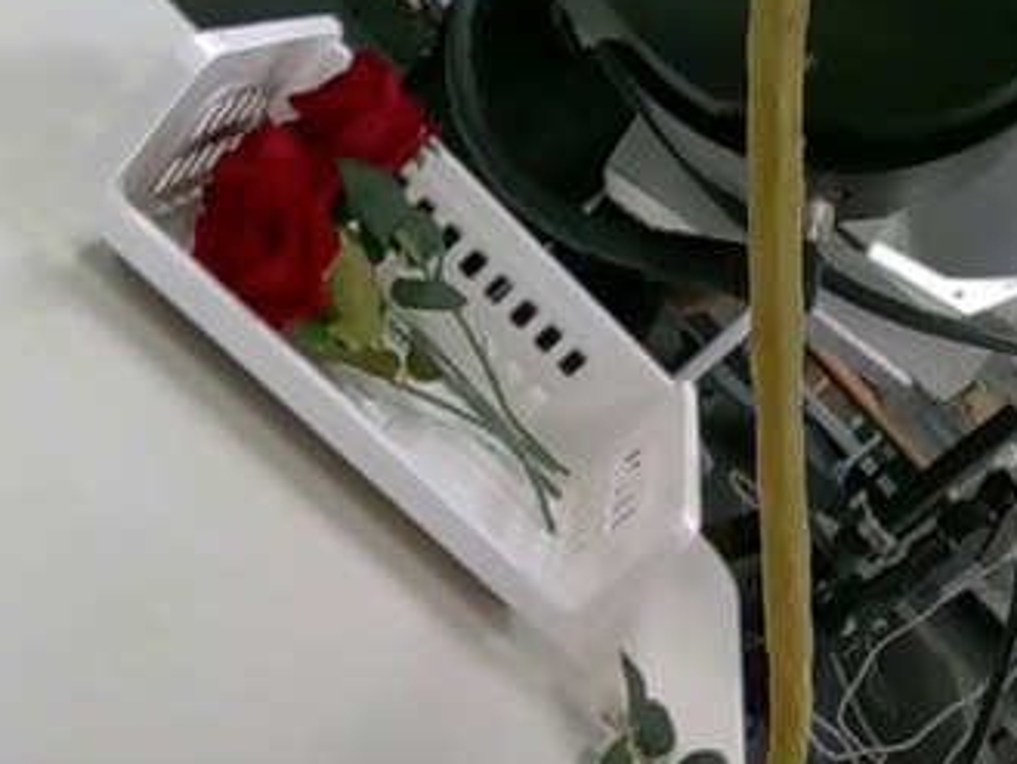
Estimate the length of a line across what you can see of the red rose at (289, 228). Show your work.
Physical size ≈ 7.4 cm
Opposite edges: (202, 210), (339, 239)
Size in the image = √((339 - 202)² + (239 - 210)²) = 140 px
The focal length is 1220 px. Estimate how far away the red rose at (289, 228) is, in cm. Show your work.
Distance from the camera = focal length · physical size / size in the image = 1220 · 7.4 / 140 = 64.5 cm
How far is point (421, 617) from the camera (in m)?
0.636
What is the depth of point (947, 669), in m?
4.378
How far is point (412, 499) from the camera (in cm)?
65.4
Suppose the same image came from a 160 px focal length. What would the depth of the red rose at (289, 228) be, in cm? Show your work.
Distance from the camera = focal length · physical size / size in the image = 160 · 7.4 / 140 = 8.5 cm
